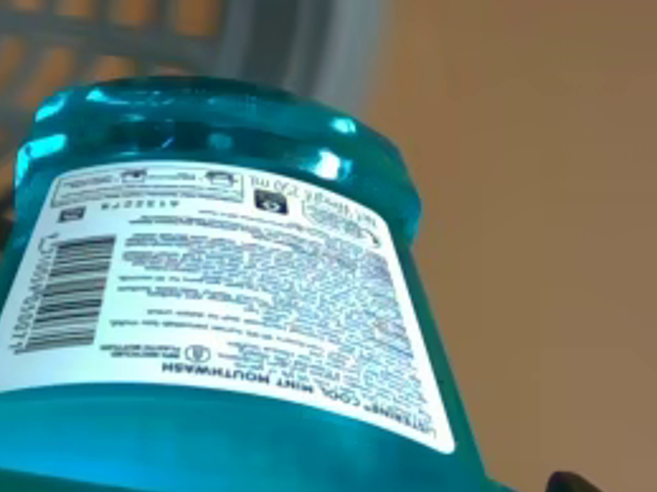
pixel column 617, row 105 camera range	51.4 centimeters
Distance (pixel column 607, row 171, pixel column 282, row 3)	37.8 centimeters
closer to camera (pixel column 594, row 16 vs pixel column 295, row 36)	pixel column 295, row 36
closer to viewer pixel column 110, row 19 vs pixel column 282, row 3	pixel column 282, row 3
